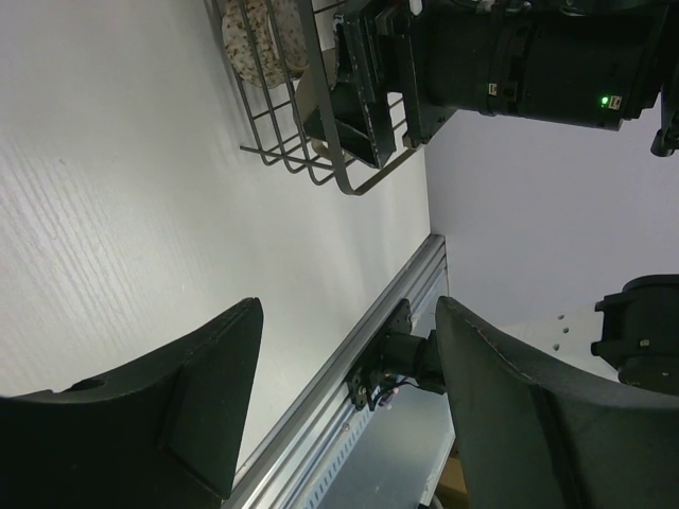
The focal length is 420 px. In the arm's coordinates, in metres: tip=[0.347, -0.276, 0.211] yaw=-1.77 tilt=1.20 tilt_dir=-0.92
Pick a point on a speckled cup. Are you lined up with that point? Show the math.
Speckled cup: at (289, 23)
Going straight down, the gripper lands at: (77, 271)
Error right in the image ≈ 0.117 m
Error up in the image ≈ 0.170 m
Image right, in the arm's axes = (cos(yaw), sin(yaw)) = (cos(-1.77), sin(-1.77)) = (-0.198, -0.980)
Image up, in the arm's axes = (-sin(yaw), cos(yaw)) = (0.980, -0.198)
Move = error right * image right + error up * image up = 0.117 * (-0.198, -0.980) + 0.170 * (0.980, -0.198) = (0.143, -0.148) m
Target = tip + move = (0.347, -0.276) + (0.143, -0.148) = (0.490, -0.424) m
Length of the move = sqrt(0.143^2 + (-0.148)^2) = 0.206 m
Lined up (within 0.02 m)? 0.206 >= 0.02, so no
